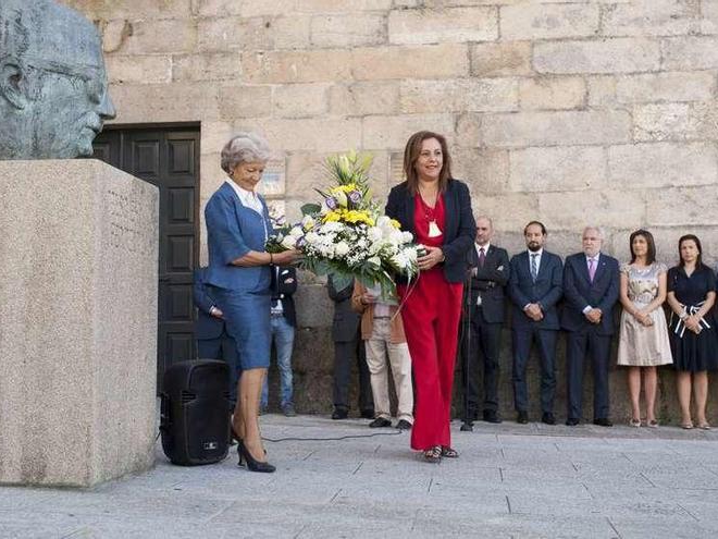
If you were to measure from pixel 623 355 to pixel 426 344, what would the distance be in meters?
3.90

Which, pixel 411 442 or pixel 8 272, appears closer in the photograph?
pixel 8 272

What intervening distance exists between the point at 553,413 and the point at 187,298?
4.01 metres

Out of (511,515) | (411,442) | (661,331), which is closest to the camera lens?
(511,515)

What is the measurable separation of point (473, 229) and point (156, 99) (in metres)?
5.35

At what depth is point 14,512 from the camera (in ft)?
12.3

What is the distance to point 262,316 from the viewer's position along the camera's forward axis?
204 inches

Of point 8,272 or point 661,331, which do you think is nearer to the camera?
point 8,272

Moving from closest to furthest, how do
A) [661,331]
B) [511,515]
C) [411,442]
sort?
1. [511,515]
2. [411,442]
3. [661,331]

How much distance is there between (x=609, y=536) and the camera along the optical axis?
11.8 ft

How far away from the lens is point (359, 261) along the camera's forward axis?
520cm

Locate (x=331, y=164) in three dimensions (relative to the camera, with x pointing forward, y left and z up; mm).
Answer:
(5690, 170, 639)

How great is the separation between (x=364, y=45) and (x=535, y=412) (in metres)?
4.18

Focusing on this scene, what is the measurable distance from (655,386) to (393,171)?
11.0 feet

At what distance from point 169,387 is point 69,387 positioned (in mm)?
1068

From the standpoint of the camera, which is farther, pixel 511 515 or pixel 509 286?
pixel 509 286

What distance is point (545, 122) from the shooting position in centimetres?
955

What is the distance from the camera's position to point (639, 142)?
31.0ft

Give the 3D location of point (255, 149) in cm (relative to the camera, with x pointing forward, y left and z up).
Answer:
(514, 57, 66)

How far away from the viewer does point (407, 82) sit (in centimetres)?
969

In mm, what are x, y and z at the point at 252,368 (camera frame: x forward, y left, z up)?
(5110, 583, -544)

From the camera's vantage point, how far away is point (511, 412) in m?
9.36

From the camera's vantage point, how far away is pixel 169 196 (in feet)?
33.1
